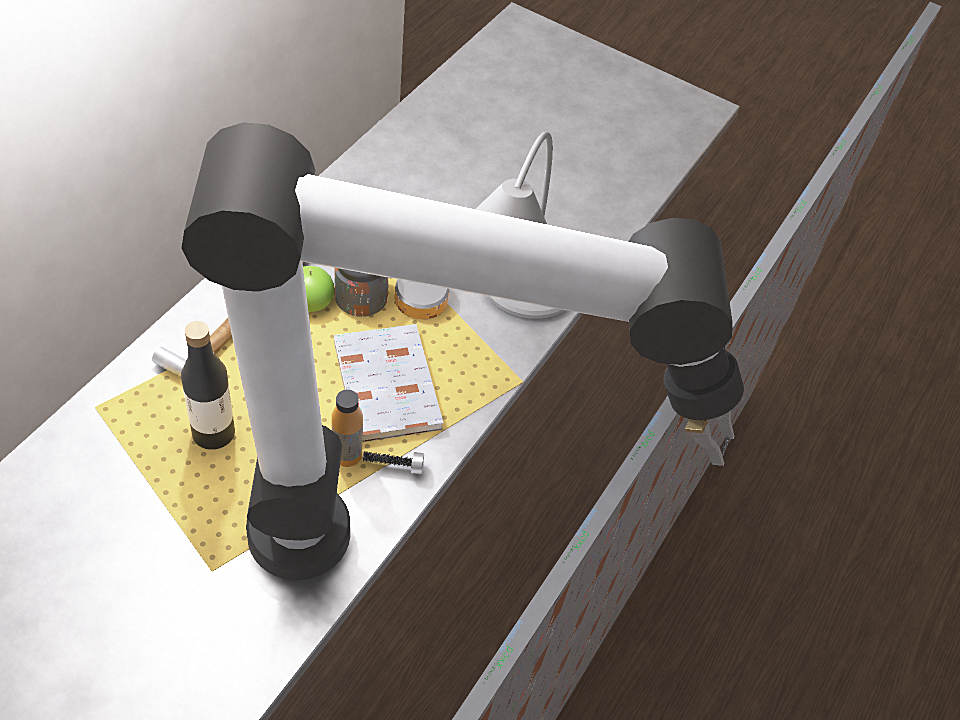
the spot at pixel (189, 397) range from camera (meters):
1.49
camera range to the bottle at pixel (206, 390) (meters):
1.47
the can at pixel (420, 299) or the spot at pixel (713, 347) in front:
spot at pixel (713, 347)
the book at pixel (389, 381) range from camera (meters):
1.66
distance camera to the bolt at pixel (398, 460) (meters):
1.58
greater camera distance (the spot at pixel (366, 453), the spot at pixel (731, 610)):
spot at pixel (731, 610)
